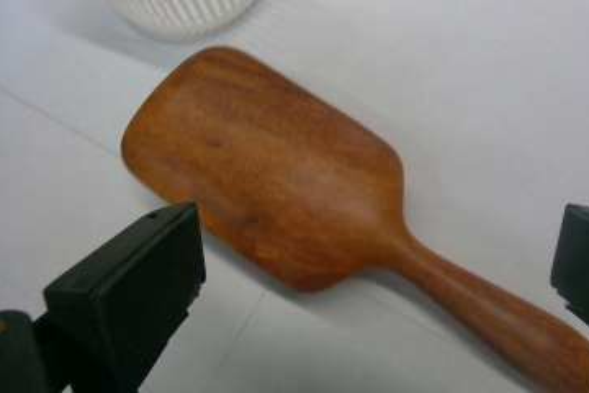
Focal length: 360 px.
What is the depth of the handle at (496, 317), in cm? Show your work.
Physical size ≈ 2.2 cm
Edge pixels: (483, 338), (511, 295)
Size in the image = √((511 - 483)² + (338 - 295)²) = 51 px
Distance from the camera = focal length × physical size / size in the image = 360 × 2.2 / 51 = 15.5 cm
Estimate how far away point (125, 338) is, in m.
0.062
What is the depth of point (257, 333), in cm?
17.9
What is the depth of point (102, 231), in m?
0.207
